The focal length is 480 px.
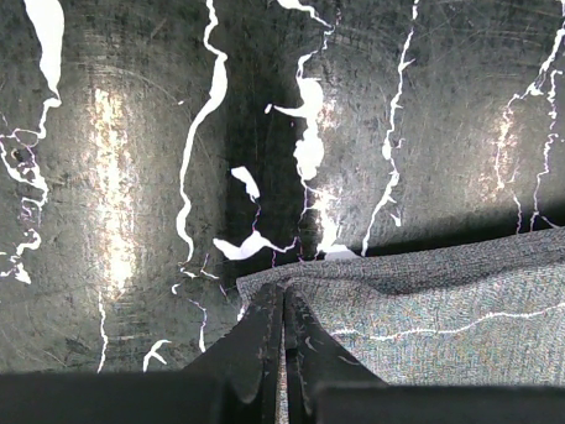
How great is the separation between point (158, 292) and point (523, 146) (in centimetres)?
12.1

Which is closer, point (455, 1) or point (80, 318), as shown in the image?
point (455, 1)

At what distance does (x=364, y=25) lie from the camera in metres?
0.13

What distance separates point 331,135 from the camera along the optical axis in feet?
0.46

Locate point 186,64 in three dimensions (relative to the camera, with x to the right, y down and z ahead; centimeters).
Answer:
(-2.5, -3.9, 13.0)

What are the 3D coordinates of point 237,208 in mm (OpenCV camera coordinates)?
(-13, -1, 144)

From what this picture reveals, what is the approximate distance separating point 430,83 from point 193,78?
6.6 centimetres

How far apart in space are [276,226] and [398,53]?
60 millimetres

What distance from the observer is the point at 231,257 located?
0.15 metres

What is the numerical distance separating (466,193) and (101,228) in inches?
4.36

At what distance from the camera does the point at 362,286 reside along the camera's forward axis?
0.15 m

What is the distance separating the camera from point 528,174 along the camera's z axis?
14.8 centimetres

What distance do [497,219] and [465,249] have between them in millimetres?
14

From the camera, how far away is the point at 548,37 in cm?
13.5

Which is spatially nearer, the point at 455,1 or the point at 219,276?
the point at 455,1

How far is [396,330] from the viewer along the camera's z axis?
156mm

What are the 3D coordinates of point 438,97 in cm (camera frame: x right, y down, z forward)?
(4.4, -3.3, 13.8)

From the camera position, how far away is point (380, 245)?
0.498 feet

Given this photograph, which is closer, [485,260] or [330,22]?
[330,22]

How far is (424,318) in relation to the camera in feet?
0.51
